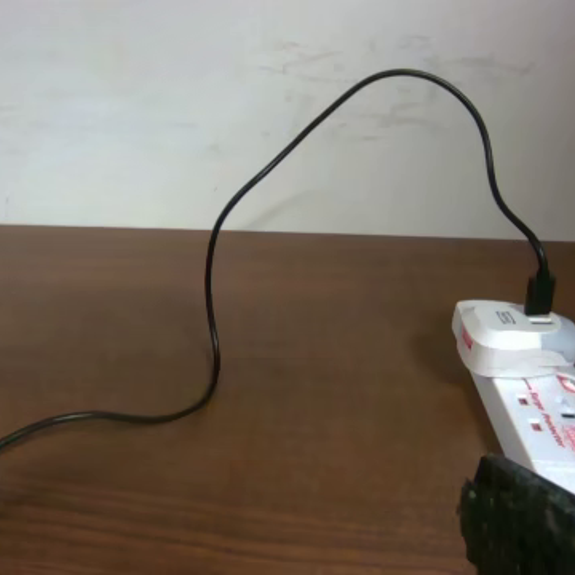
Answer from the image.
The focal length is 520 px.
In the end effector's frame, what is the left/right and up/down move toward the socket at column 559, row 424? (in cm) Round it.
19 cm to the right, 12 cm down
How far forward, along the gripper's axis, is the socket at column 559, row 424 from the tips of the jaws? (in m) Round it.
0.16 m
